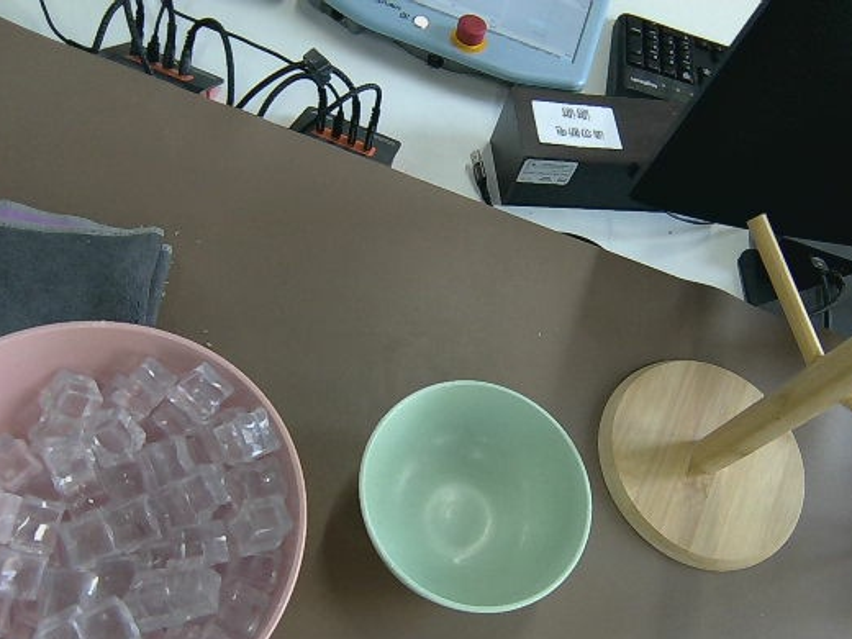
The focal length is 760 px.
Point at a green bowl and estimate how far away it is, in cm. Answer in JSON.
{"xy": [472, 479], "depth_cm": 47.0}
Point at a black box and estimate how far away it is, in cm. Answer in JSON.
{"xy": [552, 172], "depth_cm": 68.5}
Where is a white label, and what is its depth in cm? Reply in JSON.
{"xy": [564, 123], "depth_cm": 68.5}
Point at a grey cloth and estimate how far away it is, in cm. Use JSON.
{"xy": [25, 266], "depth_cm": 47.2}
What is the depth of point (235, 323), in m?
0.50
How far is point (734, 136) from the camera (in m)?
0.51
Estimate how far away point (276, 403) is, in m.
0.48
